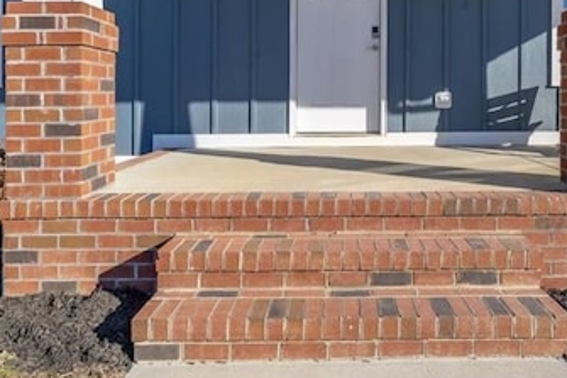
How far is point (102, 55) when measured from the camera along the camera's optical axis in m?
3.25

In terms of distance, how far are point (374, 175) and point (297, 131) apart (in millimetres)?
2210

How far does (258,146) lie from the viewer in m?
5.65

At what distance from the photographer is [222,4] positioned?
18.3 ft

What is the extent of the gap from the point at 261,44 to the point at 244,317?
3691 mm

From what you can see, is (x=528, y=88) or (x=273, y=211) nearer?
(x=273, y=211)

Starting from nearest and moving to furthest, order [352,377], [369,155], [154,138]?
[352,377], [369,155], [154,138]

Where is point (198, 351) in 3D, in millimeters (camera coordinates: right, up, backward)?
(-304, -594, -2391)

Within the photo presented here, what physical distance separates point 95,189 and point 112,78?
0.65 metres

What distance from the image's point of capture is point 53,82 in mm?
2963

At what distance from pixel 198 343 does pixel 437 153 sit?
2970 millimetres

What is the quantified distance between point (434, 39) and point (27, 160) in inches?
147

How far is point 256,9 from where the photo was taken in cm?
554

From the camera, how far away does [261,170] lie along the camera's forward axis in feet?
13.1

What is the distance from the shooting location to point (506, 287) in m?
2.55

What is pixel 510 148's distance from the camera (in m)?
5.14

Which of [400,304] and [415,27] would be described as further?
[415,27]

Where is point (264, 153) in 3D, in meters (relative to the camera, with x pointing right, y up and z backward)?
(-0.14, 0.30, -5.03)

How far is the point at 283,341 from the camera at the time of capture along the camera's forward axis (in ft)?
7.74

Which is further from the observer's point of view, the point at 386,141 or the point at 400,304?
the point at 386,141

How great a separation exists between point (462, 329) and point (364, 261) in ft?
1.65

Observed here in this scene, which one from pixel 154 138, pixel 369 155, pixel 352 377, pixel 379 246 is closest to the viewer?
pixel 352 377

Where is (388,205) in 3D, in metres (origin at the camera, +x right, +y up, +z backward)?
(0.50, -0.08, -2.84)
